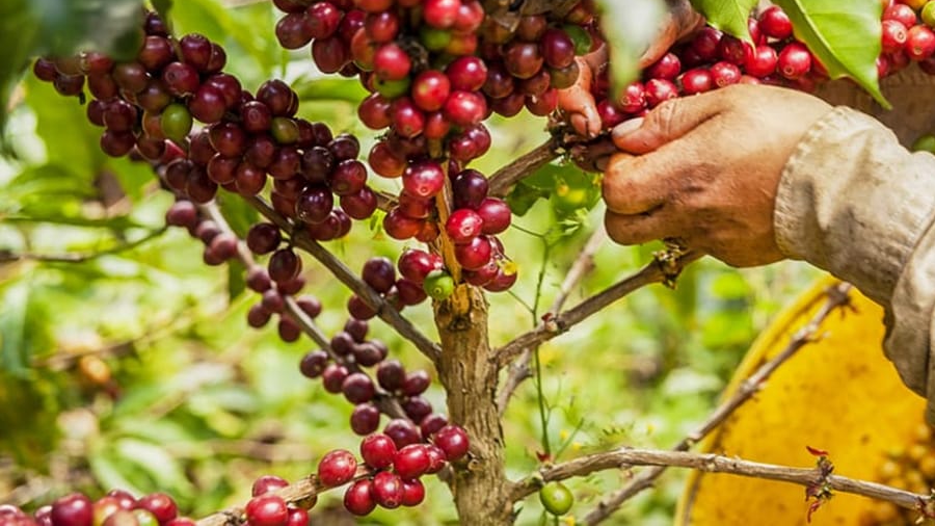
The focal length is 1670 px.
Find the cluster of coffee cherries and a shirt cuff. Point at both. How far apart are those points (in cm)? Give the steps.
Cluster of coffee cherries: pixel (225, 133), depth ≈ 71.8 cm
Shirt cuff: pixel (856, 202), depth ≈ 74.1 cm
Offset across the image ≈ 27.6 cm
Depth offset = 74.1 − 71.8 = 2.3 cm
Distance = √(offset across the image² + depth offset²) = √(27.6² + 2.3²) = 27.7 cm
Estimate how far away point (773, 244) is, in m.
0.779
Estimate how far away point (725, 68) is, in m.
0.781
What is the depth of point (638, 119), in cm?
77.4
